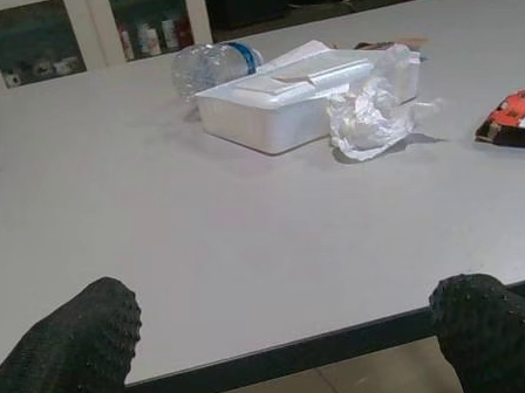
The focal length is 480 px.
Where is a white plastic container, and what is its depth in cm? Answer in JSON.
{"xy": [271, 111], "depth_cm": 32.9}
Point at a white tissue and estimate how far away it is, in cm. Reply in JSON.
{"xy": [369, 121], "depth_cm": 31.9}
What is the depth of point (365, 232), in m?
0.246
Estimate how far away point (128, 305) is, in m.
0.097
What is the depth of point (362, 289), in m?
0.211
